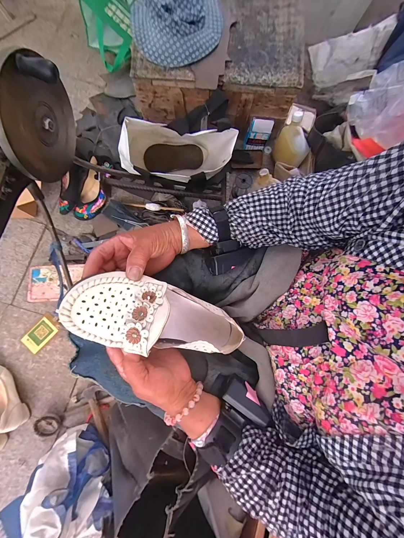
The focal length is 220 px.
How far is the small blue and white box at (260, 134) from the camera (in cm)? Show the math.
Opposite edges: (263, 118), (253, 150)
True size parallel to the image plane: about 10.4 cm
Size in the image = sqrt((263 - 253)^2 + (150 - 118)^2) = 34 px
Distance from the camera = focal length * true size / size in the image = 220 * 10.4 / 34 = 67.3 cm
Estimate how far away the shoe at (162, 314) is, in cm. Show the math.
Opposite edges: (66, 293), (240, 345)
True size parallel to the image plane: about 22.7 cm
Size in the image = sqrt((240 - 66)^2 + (345 - 293)^2) = 182 px
Distance from the camera = focal length * true size / size in the image = 220 * 22.7 / 182 = 27.4 cm
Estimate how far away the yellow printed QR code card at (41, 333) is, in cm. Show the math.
Opposite edges: (52, 322), (26, 347)
True size parallel to the image plane: about 11.7 cm
Size in the image = sqrt((52 - 26)^2 + (347 - 322)^2) = 36 px
Distance from the camera = focal length * true size / size in the image = 220 * 11.7 / 36 = 71.5 cm
